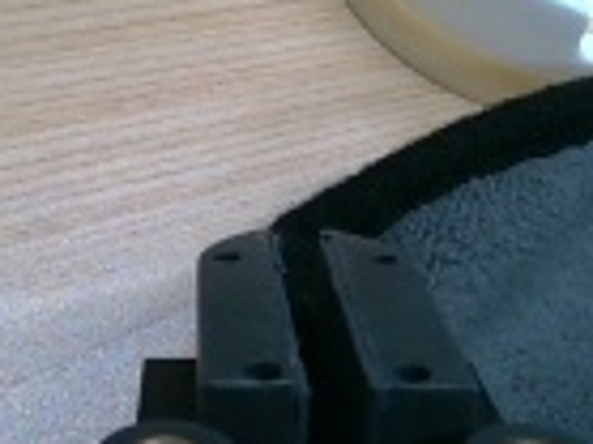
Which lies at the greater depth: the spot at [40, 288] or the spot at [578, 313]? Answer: the spot at [578, 313]
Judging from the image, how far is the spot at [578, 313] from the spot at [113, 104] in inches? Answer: about 3.0 inches
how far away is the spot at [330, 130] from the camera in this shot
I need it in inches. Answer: about 6.2 inches
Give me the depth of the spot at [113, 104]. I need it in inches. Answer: about 5.6 inches
